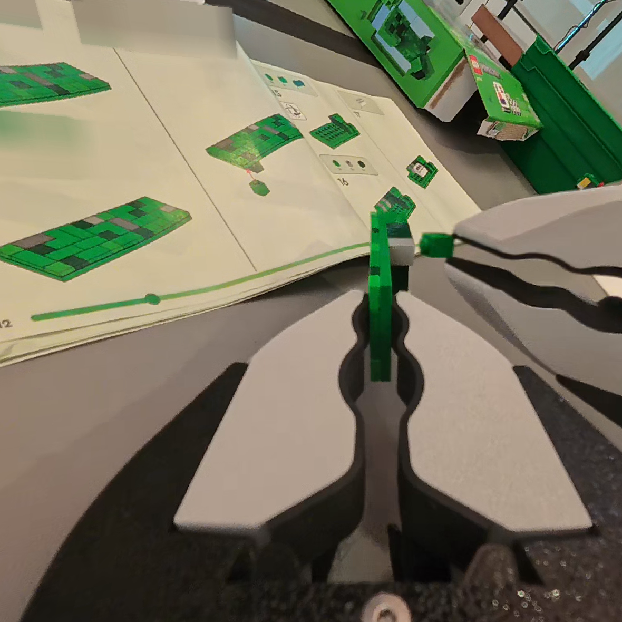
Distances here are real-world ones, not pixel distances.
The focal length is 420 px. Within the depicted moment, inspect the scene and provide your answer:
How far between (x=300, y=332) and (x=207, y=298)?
0.258 feet

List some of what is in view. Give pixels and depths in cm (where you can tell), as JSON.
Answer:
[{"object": "green set box", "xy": [366, 0]}, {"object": "open instruction booklet", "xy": [93, 174]}, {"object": "green lego plate assembly", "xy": [379, 311], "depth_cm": 12.3}, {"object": "small green brick", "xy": [435, 242], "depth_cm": 14.8}, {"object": "green bin", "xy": [571, 126], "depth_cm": 54.7}, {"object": "small grey brick", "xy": [401, 253], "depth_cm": 14.3}]

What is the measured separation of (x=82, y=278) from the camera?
156 millimetres

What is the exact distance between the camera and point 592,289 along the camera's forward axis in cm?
50.1

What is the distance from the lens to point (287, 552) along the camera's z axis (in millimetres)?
60

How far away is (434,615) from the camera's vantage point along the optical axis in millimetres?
47

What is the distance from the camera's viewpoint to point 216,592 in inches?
2.10

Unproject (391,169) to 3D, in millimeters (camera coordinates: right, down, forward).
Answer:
(70, -114, 343)

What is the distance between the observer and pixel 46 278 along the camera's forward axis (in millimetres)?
150

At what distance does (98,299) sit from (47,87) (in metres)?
0.106

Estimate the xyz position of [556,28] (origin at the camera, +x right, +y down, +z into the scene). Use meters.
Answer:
(2.181, -2.462, 3.482)

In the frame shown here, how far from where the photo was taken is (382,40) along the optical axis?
0.486 m

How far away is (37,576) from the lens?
108 millimetres

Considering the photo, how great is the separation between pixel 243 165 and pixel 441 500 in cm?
19.7
